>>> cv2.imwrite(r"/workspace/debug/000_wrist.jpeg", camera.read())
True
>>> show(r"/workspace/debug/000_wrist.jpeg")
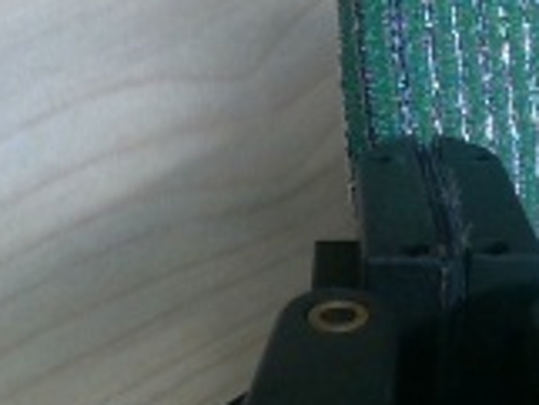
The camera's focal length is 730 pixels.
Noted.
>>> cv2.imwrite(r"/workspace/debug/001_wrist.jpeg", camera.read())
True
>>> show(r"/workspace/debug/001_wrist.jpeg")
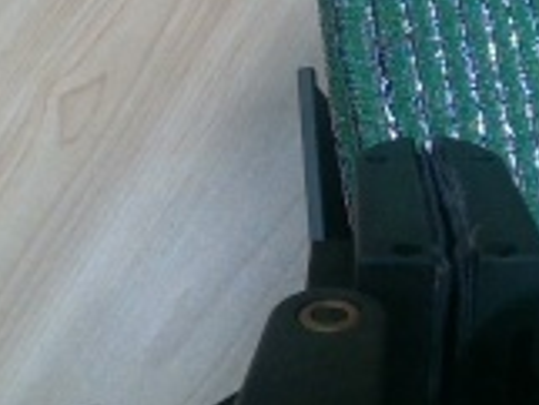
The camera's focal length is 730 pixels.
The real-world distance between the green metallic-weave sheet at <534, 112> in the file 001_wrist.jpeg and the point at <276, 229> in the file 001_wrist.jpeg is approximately 7.4 centimeters.
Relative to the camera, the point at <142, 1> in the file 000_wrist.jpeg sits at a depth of 17.3 centimeters.
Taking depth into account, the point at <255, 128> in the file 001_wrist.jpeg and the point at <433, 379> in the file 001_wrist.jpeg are 11.5 centimeters apart.
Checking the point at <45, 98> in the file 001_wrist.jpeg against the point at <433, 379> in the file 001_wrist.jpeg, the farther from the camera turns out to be the point at <45, 98> in the file 001_wrist.jpeg.
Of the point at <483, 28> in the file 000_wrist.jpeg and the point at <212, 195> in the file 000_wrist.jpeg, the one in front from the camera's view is the point at <483, 28> in the file 000_wrist.jpeg.
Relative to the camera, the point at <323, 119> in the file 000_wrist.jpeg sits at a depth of 16.9 centimeters.
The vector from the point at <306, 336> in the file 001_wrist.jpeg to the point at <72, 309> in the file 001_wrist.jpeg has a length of 13.8 centimeters.
